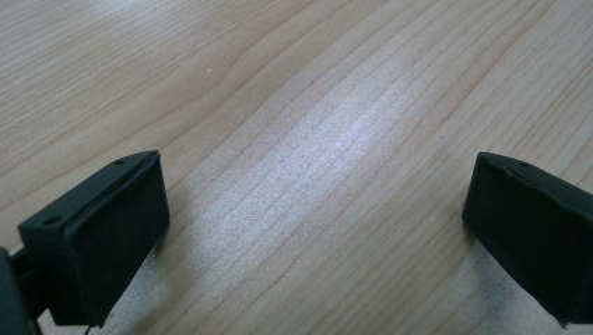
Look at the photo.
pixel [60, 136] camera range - 11.0 cm
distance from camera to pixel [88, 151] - 10.8 cm
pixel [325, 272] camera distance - 9.6 cm
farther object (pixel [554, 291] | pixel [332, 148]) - pixel [332, 148]
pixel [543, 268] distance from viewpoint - 6.6 cm
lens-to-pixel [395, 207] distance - 10.4 cm
